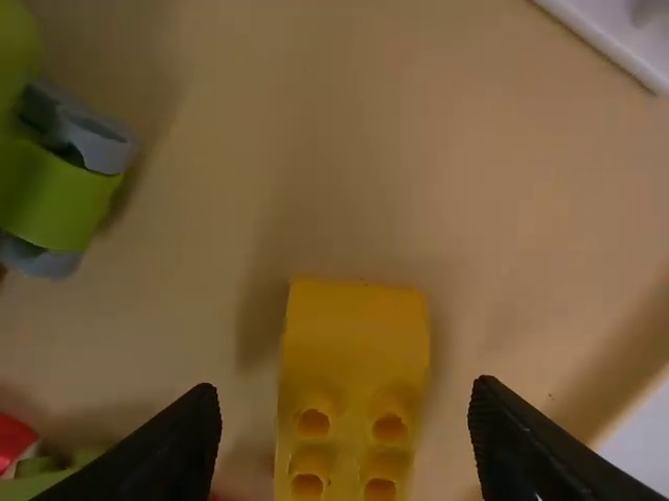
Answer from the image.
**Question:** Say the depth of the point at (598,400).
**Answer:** ~116 millimetres

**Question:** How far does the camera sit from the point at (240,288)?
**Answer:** ~105 millimetres

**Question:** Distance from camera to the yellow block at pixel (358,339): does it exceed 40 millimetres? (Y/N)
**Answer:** Y

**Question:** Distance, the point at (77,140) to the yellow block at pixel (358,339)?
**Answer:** ~66 millimetres

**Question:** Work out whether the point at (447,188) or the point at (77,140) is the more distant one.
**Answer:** The point at (447,188)

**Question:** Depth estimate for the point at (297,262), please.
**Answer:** ~103 millimetres

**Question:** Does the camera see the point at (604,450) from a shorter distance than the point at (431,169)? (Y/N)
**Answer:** N

